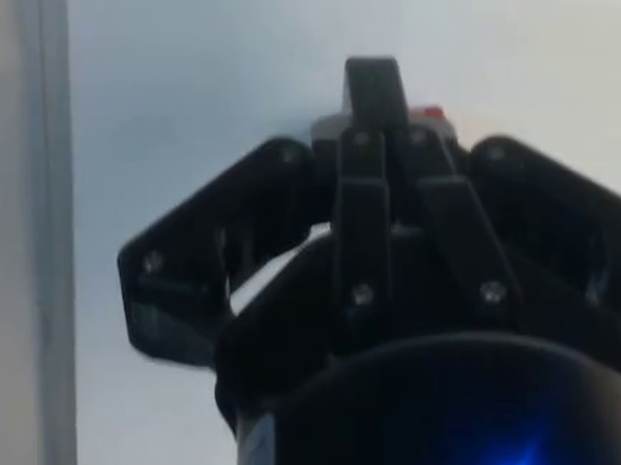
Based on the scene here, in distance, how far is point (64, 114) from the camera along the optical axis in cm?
37.5

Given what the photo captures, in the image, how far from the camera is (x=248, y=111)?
371 millimetres

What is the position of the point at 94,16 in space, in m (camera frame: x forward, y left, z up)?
(0.348, 0.087, 0.087)

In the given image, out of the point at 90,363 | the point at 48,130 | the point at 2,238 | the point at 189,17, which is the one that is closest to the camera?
the point at 189,17

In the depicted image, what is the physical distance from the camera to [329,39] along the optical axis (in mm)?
352

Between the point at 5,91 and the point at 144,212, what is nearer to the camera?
the point at 5,91

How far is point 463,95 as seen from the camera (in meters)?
0.367

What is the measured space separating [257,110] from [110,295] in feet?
0.427

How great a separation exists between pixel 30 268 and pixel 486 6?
247 millimetres

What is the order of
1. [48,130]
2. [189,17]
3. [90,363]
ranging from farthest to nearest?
[90,363] > [48,130] > [189,17]

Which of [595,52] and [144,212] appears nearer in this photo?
[595,52]

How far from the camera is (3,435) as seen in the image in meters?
0.508

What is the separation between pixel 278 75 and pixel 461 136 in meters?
0.083

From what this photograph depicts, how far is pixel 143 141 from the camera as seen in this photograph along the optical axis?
1.253 ft

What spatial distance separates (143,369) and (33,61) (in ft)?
0.592

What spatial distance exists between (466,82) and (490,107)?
0.053 ft

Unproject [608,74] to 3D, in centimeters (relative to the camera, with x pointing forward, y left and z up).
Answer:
(36.0, -11.9, 6.4)

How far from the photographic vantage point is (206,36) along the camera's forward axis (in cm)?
35.2

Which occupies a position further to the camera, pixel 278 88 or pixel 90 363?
pixel 90 363

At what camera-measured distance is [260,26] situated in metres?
0.349

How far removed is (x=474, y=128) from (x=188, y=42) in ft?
0.413

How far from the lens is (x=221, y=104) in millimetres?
370

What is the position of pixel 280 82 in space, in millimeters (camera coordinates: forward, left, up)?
(363, 13, 62)
